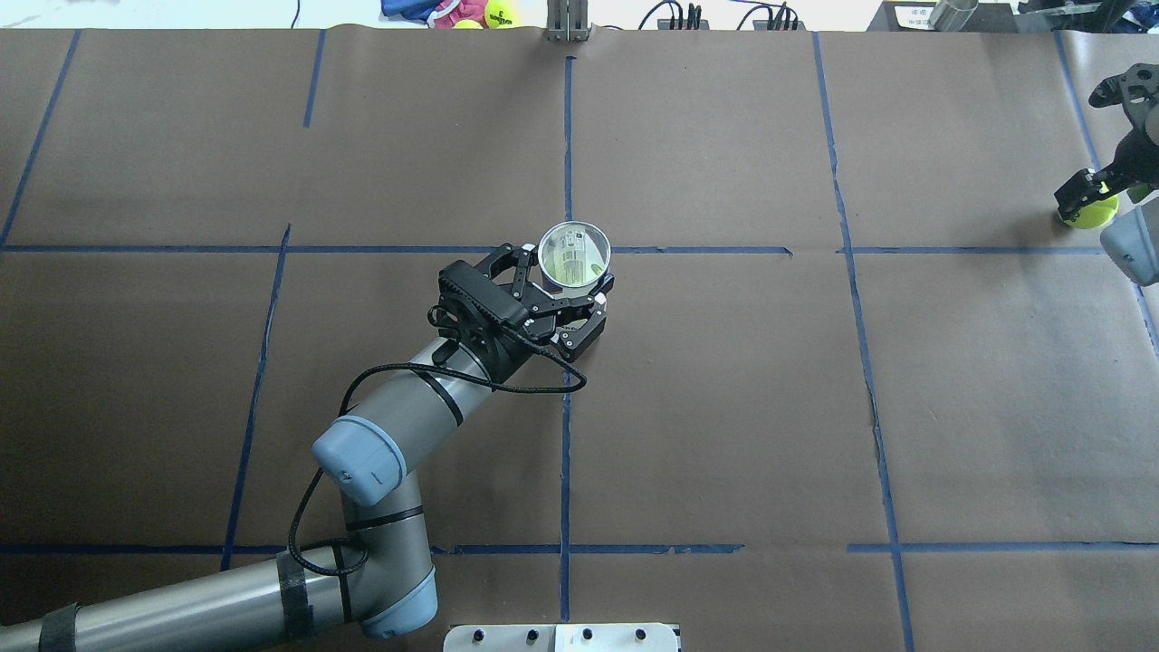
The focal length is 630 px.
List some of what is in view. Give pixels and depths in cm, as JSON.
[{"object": "aluminium frame post", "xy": [567, 22], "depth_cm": 99.3}, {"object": "spare tennis ball on desk", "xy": [497, 14], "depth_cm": 112.0}, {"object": "small metal cup", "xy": [944, 18], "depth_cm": 108.0}]
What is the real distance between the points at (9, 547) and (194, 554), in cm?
21.5
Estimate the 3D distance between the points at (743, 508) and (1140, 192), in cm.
69.4
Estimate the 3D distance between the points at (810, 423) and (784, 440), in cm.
4.5
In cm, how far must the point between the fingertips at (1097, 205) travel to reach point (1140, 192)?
4.8
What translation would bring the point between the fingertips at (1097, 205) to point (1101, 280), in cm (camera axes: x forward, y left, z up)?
1.3, -1.6, -10.3
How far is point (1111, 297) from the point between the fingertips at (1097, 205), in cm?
13.0
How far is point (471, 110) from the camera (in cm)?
98.0
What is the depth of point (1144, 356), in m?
0.852
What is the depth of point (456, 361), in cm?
56.6
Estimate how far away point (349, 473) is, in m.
0.511
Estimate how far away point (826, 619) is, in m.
0.732
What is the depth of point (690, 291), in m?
0.882
